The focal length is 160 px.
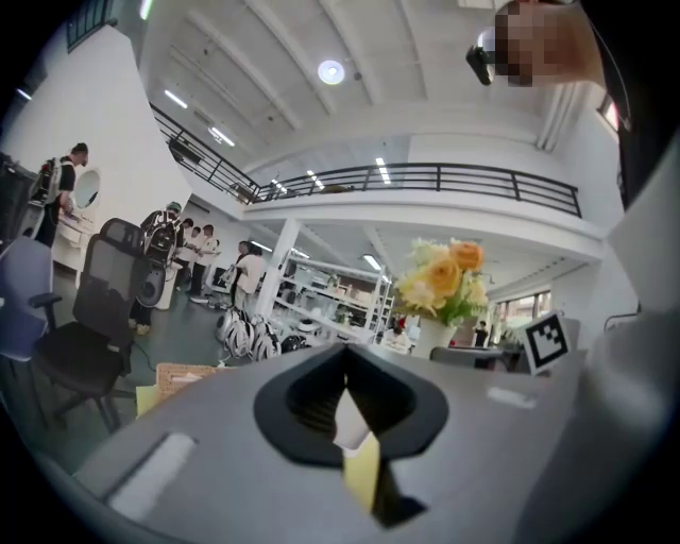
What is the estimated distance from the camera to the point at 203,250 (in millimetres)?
3307

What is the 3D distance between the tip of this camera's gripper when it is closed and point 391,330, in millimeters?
3702

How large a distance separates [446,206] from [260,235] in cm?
517.5

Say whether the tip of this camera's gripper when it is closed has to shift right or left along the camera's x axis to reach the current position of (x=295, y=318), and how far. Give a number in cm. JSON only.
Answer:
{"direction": "left", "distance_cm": 95.5}

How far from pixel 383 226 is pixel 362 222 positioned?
33.9 cm

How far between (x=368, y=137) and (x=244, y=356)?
15.767 feet

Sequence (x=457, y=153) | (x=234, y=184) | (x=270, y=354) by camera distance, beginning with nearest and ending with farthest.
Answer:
1. (x=270, y=354)
2. (x=457, y=153)
3. (x=234, y=184)

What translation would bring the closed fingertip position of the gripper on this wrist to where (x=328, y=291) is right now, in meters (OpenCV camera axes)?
(-0.221, 0.295, 2.434)

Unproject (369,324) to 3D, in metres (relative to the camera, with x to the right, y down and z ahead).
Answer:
(0.376, 0.760, 2.143)

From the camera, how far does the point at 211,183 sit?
10.781 ft

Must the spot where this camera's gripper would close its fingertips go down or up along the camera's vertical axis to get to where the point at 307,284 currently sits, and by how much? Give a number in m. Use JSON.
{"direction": "down", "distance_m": 0.188}

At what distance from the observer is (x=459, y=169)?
2.181 m

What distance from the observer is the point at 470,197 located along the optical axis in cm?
178.8

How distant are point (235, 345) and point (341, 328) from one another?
152.4 centimetres

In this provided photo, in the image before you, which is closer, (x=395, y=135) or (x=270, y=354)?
(x=270, y=354)

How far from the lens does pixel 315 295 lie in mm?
2734

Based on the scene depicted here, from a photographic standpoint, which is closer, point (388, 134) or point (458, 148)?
point (458, 148)

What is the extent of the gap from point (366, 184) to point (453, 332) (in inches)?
123.60

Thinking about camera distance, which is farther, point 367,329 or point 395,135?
point 395,135

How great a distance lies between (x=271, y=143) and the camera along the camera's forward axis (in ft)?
14.416

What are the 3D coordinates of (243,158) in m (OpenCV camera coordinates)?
(-3.596, -4.077, 4.633)

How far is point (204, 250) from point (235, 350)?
119.13 inches

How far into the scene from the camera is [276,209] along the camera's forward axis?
3522 millimetres

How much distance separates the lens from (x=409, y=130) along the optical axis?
8.859 ft

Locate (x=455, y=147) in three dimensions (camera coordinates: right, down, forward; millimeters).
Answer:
(2304, -2509, 2380)

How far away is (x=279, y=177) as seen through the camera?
512.3cm

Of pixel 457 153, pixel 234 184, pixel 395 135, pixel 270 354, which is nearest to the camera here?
pixel 270 354
